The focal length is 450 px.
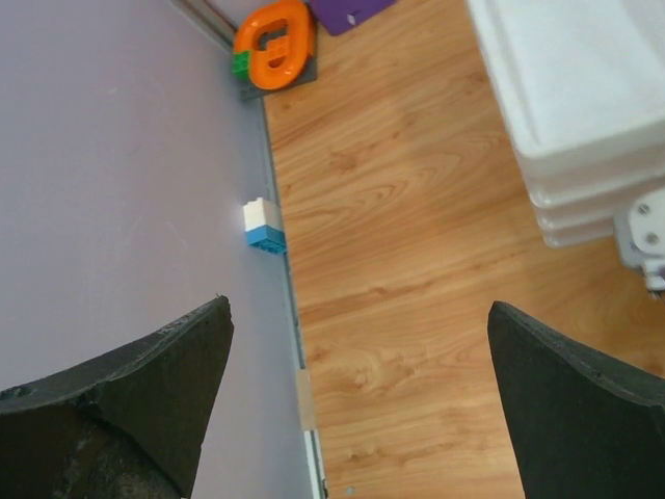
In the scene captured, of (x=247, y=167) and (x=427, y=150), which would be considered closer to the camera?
(x=427, y=150)

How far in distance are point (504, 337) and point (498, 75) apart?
164 mm

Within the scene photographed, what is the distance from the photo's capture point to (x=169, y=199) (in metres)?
0.50

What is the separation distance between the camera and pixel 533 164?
0.24 meters

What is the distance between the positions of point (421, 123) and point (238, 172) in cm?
26.0

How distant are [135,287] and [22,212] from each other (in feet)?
0.36

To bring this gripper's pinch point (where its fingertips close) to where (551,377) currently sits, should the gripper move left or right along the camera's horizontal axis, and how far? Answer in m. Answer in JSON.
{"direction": "right", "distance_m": 0.039}

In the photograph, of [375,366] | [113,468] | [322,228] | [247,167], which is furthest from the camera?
[247,167]

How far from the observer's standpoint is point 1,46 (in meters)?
0.39

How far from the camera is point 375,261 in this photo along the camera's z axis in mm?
522

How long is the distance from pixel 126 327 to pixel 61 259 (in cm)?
7.8

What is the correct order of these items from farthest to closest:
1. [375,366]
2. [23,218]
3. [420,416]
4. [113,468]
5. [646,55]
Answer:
[375,366] > [420,416] > [23,218] > [646,55] > [113,468]

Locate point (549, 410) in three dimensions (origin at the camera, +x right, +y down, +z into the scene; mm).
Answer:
(49, 36, 97)

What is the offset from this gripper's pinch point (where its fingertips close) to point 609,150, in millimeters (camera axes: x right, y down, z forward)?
(139, -72, 81)

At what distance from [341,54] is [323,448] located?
503mm

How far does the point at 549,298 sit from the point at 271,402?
1.102 feet

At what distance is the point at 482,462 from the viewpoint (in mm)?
421

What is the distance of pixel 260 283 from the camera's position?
1.960 ft

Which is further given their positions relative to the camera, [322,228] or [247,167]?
[247,167]

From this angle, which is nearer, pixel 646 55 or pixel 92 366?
pixel 92 366

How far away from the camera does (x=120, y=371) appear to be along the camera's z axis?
8.7 centimetres

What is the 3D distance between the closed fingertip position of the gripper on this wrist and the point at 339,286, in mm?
391

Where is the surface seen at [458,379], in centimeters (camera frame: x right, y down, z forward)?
(12.9, 13.3, 44.8)

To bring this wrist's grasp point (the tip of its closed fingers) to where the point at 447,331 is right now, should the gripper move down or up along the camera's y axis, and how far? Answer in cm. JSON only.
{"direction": "down", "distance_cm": 6.7}

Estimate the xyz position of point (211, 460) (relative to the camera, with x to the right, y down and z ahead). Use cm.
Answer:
(-11.7, 20.5, 44.3)

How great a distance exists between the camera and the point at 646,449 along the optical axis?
64 mm

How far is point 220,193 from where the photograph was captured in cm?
58.3
